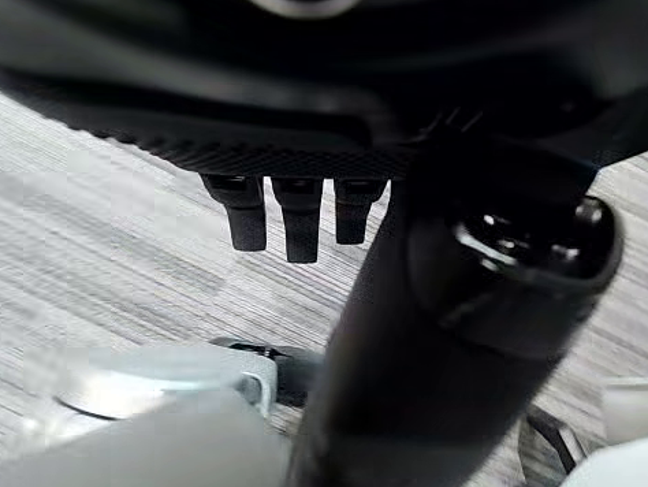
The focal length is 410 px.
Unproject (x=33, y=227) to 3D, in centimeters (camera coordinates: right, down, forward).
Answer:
(-40.1, -2.1, 60.3)

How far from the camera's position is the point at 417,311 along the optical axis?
0.227 ft

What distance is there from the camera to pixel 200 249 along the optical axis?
0.601 m

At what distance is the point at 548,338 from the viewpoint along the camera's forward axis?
6.6 centimetres

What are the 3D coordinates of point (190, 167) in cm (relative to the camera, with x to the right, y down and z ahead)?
(-2.8, -1.6, 8.9)

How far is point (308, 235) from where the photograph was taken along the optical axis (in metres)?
0.155

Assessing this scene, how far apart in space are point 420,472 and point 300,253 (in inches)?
3.73

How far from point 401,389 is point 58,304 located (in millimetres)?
627

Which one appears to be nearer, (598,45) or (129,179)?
(598,45)

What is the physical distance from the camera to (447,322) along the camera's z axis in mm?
67

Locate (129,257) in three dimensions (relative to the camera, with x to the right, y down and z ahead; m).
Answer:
(-0.270, 0.020, 0.596)

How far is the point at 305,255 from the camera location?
16.6 cm

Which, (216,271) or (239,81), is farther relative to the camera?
(216,271)

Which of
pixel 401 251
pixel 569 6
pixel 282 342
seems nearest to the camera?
pixel 569 6

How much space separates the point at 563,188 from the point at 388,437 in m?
0.060

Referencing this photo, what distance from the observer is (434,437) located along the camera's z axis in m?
0.082

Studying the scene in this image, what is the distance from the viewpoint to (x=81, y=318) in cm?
57.6

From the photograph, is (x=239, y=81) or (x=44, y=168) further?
(x=44, y=168)

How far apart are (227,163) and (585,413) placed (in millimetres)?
659

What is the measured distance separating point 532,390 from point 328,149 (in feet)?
0.189

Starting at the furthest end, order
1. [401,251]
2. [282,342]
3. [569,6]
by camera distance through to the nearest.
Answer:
[282,342]
[401,251]
[569,6]

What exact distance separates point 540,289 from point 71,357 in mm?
637

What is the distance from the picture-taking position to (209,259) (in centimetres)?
59.8
